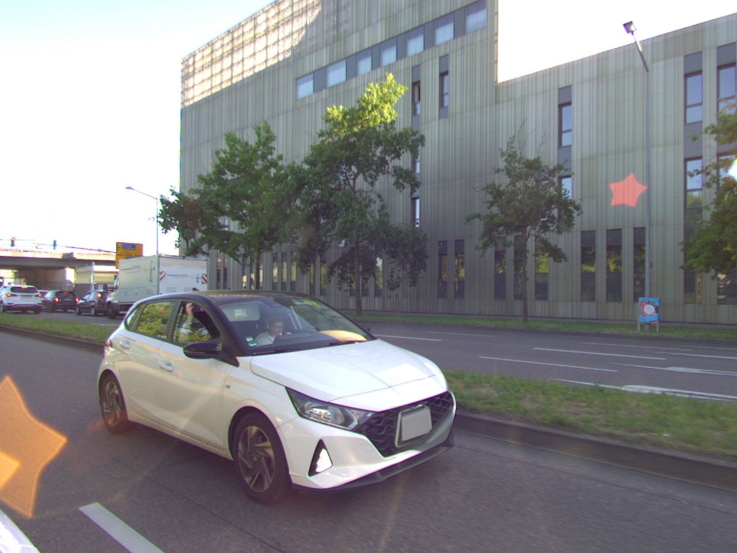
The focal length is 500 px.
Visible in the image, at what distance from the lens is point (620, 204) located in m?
24.6

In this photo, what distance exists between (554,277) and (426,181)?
10922 millimetres

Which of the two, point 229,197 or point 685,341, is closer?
point 685,341

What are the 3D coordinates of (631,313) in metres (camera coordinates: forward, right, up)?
(24.08, 13.12, -1.77)

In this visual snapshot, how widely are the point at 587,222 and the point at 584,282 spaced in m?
3.06

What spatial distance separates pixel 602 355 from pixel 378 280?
25.7 metres

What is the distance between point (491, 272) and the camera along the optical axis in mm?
29500

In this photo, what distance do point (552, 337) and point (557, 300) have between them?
10.3m

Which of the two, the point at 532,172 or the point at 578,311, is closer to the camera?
the point at 532,172

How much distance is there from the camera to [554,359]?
1013 centimetres

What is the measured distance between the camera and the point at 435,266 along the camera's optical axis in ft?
106

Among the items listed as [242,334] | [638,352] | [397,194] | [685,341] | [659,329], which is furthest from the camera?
[397,194]

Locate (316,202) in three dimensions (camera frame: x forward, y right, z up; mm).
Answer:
(28969, -3020, 4144)

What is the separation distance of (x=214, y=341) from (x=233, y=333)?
27cm

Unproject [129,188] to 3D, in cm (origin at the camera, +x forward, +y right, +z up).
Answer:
(4359, -2045, 738)

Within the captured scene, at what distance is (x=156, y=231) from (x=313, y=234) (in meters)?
22.4

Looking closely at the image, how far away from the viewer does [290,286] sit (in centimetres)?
4298

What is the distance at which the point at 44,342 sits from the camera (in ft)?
47.8

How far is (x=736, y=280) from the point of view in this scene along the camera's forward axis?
2115 centimetres

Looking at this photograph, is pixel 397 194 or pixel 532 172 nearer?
pixel 532 172

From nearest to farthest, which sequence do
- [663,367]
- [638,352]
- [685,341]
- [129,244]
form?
[663,367], [638,352], [685,341], [129,244]

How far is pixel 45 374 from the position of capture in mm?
8905

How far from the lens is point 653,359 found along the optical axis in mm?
10482
